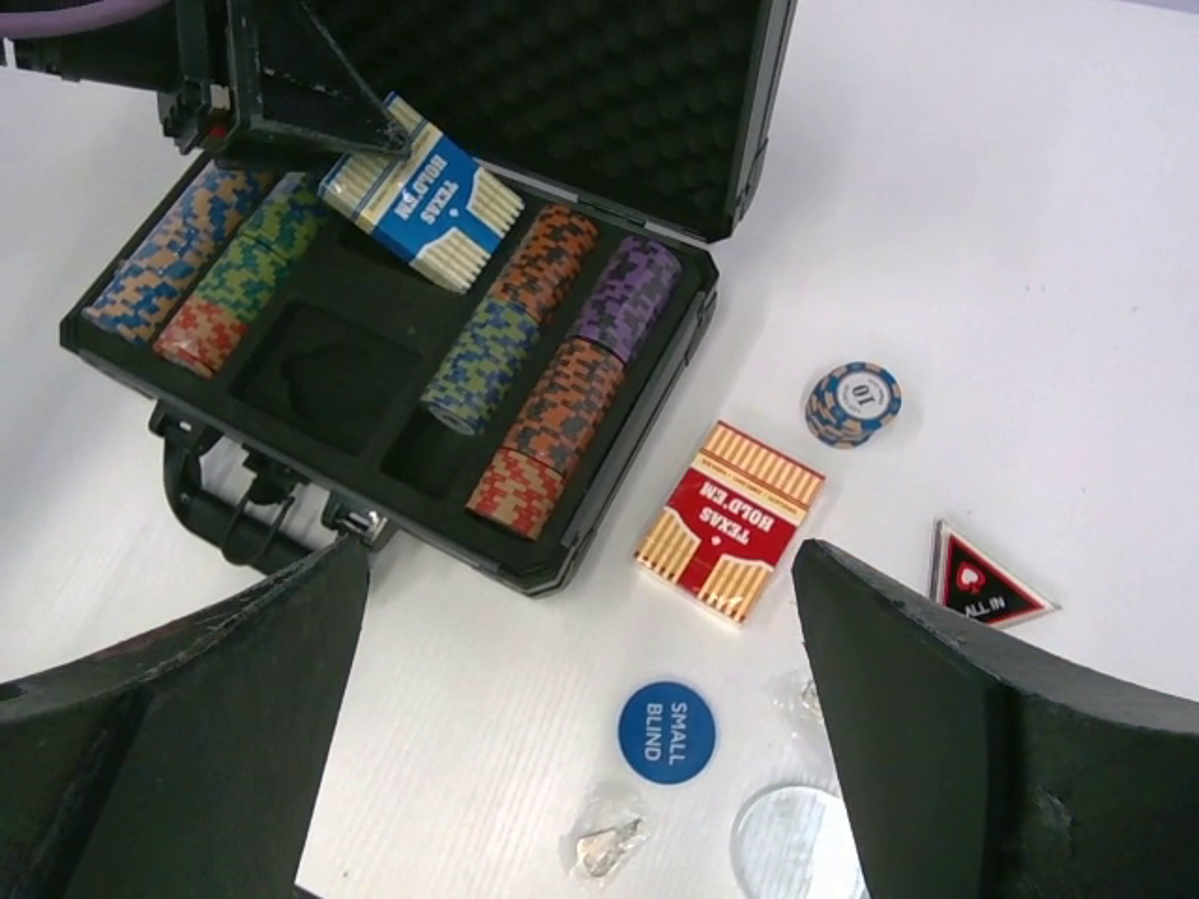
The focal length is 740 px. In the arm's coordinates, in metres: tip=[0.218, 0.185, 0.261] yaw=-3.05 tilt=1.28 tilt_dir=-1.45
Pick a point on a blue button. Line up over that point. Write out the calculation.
Blue button: at (667, 725)
Where the gripper would land: (633, 685)
Offset right in the picture ≈ 0.017 m
Offset up in the picture ≈ -0.020 m
Picture right, in the arm's axes = (cos(yaw), sin(yaw)) = (cos(-3.05), sin(-3.05)) = (-0.996, -0.091)
Picture up, in the arm's axes = (-sin(yaw), cos(yaw)) = (0.091, -0.996)
Move = offset right × picture right + offset up × picture up = 0.017 × (-0.996, -0.091) + (-0.020) × (0.091, -0.996) = (-0.019, 0.018) m
Target = tip + move = (0.218, 0.185) + (-0.019, 0.018) = (0.199, 0.203) m
Distance to move = √((-0.019)² + 0.018²) = 0.026 m
Lined up before the move (within 0.02 m)? 0.026 ≥ 0.02, so no
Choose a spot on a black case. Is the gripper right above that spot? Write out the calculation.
Black case: at (630, 107)
Where the gripper would land: (633, 685)
Offset right in the picture ≈ 0.010 m
Offset up in the picture ≈ 0.272 m
Picture right, in the arm's axes = (cos(yaw), sin(yaw)) = (cos(-3.05), sin(-3.05)) = (-0.996, -0.091)
Picture up, in the arm's axes = (-sin(yaw), cos(yaw)) = (0.091, -0.996)
Move = offset right × picture right + offset up × picture up = 0.010 × (-0.996, -0.091) + 0.272 × (0.091, -0.996) = (0.015, -0.272) m
Target = tip + move = (0.218, 0.185) + (0.015, -0.272) = (0.233, -0.087) m
Distance to move = √(0.015² + (-0.272)²) = 0.272 m
Lined up (within 0.02 m)? 0.272 ≥ 0.02, so no
